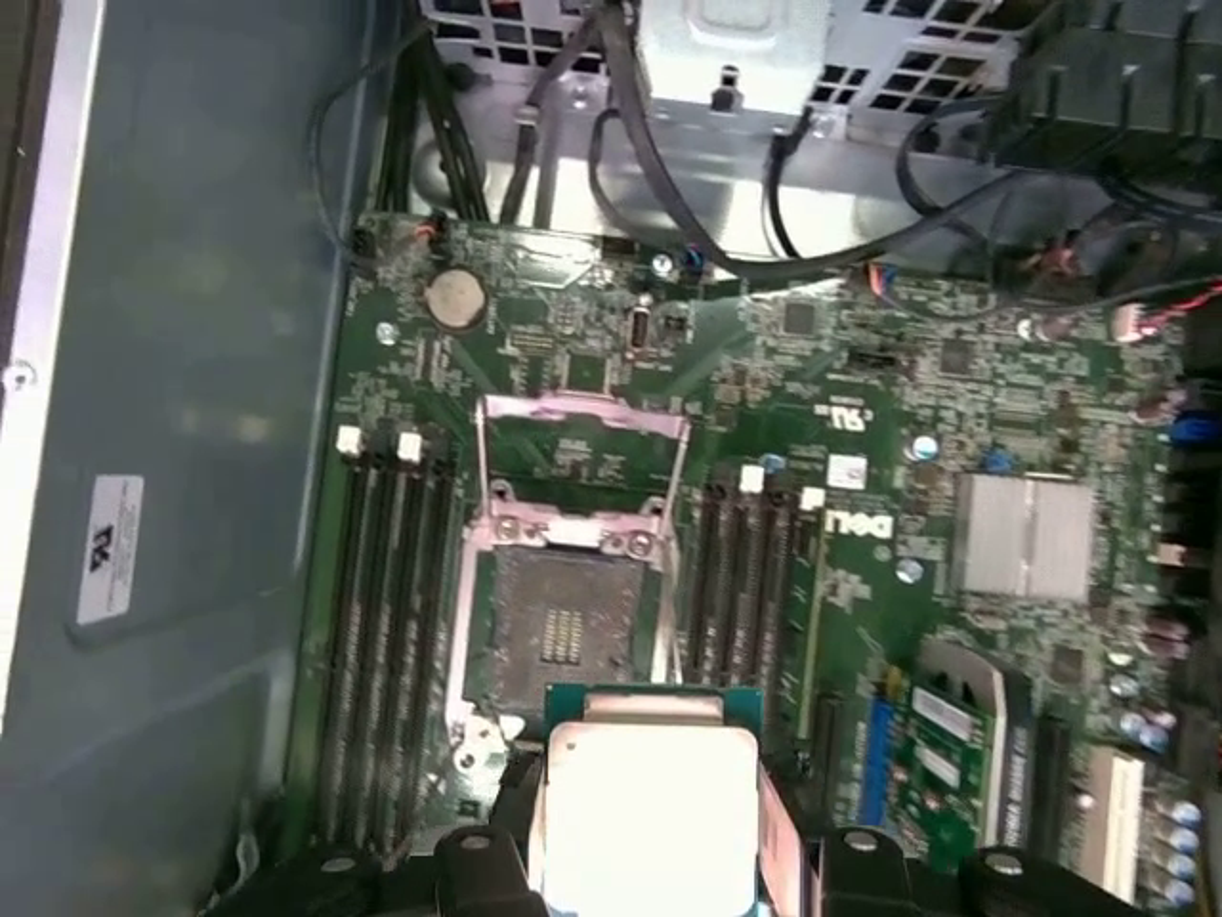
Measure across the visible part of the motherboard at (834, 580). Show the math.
Real size ≈ 30.4 cm
Opposite edges: (317, 528), (1158, 614)
Size in the image = √((1158 − 317)² + (614 − 528)²) = 845 px
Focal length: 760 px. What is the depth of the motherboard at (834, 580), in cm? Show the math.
Depth = focal length × real size ÷ size in the image = 760 × 30.4 ÷ 845 = 27.3 cm
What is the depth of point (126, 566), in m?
0.163
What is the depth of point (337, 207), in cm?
25.7
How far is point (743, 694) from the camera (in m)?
0.159
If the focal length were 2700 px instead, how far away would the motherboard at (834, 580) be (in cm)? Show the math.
Depth = focal length × real size ÷ size in the image = 2700 × 30.4 ÷ 845 = 97.1 cm
